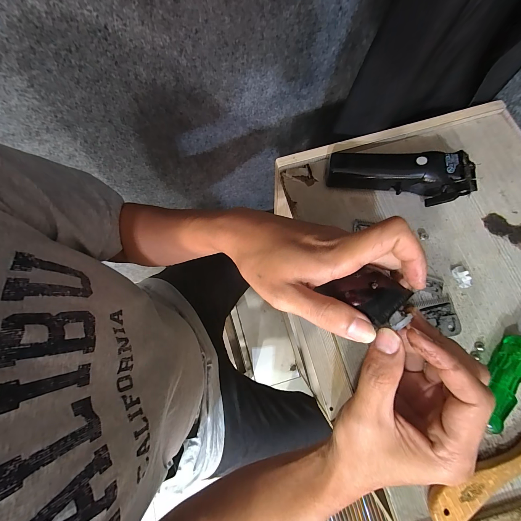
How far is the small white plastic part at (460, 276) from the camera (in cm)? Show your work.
Edge pixels: (456, 265), (467, 288)
Actual size ≈ 2.7 cm
Apparent size = √((467 - 456)² + (288 - 265)²) = 25 px
Focal length ≈ 250 px
Distance from the camera = focal length × actual size / apparent size = 250 × 2.7 / 25 = 27.0 cm
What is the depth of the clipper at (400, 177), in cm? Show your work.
Edge pixels: (325, 180), (476, 178)
Actual size ≈ 16.9 cm
Apparent size = √((476 - 325)² + (180 - 178)²) = 151 px
Distance from the camera = focal length × actual size / apparent size = 250 × 16.9 / 151 = 28.0 cm
